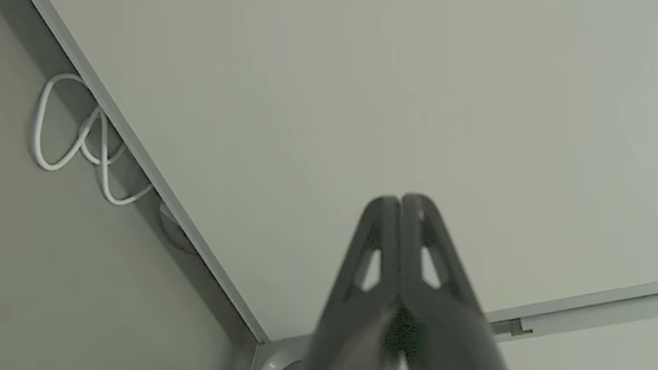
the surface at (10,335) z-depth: 66 centimetres
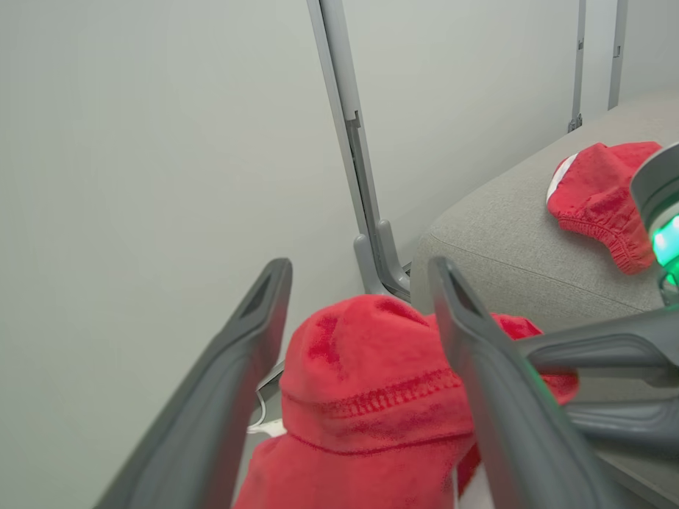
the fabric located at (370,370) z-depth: 10 centimetres
